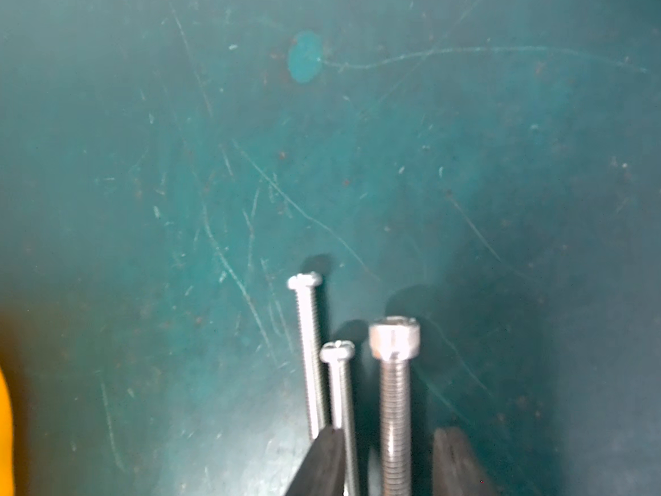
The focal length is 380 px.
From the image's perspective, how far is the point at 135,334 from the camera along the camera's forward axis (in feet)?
0.43

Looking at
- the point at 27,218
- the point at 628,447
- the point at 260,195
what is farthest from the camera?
the point at 27,218

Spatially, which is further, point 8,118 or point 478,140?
point 8,118

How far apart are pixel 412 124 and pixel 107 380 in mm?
122

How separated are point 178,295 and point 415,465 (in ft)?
0.28

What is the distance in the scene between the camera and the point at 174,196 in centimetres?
13.0

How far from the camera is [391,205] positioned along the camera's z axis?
107 mm

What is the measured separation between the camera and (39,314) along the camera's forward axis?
5.67 inches

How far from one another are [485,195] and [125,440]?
5.10 inches

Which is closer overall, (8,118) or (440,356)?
(440,356)

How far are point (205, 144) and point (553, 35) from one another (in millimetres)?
107

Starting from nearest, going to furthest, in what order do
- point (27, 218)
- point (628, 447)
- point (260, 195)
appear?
point (628, 447), point (260, 195), point (27, 218)

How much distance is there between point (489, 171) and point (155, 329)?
0.363 feet

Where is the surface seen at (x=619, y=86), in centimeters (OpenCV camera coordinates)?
(7.4, -3.9, 9.0)

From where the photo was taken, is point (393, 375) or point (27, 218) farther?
point (27, 218)

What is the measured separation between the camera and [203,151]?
128 mm

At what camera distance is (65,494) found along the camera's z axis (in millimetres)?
135

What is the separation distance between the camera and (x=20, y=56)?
0.16 meters

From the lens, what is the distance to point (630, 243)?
87 millimetres

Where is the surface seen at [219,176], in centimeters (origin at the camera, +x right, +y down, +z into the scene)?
(-3.4, -2.1, 12.5)

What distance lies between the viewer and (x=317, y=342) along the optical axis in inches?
4.26

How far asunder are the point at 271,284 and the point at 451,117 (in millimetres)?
68

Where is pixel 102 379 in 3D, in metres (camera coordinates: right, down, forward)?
(-0.073, 0.039, 0.134)
